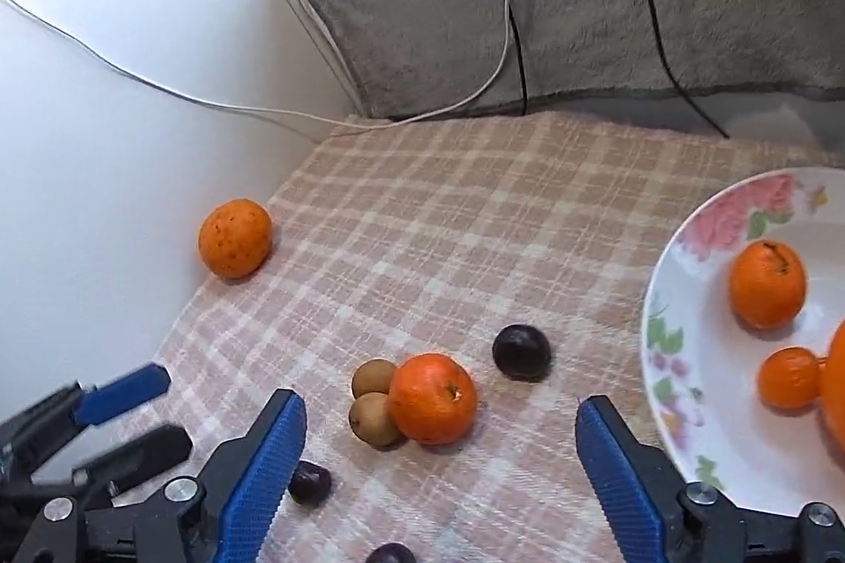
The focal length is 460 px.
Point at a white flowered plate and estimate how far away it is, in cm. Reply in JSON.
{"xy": [765, 470], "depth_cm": 12.3}
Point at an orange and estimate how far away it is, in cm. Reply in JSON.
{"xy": [431, 393], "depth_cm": 18.7}
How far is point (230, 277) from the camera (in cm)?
37.5
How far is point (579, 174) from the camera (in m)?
0.281
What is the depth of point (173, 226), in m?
0.376
